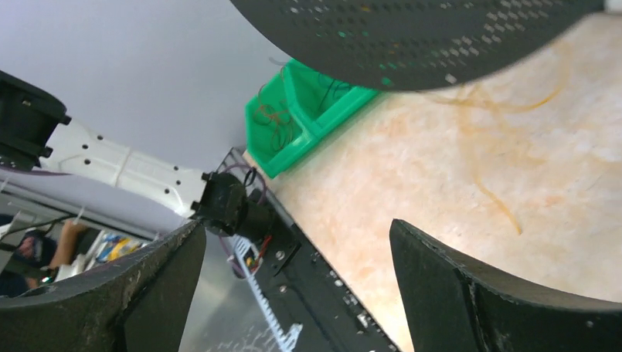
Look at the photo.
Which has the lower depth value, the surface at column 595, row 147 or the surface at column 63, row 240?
surface at column 595, row 147

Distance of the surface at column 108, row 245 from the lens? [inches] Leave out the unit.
41.7

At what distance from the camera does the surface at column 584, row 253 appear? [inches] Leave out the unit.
10.9

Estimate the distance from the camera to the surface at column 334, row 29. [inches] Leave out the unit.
5.0

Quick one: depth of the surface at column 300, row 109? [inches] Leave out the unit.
21.6

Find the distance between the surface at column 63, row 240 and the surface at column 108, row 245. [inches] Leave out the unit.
14.1

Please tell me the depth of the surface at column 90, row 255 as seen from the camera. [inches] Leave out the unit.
47.5

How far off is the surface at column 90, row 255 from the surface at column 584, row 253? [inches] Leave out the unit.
55.7

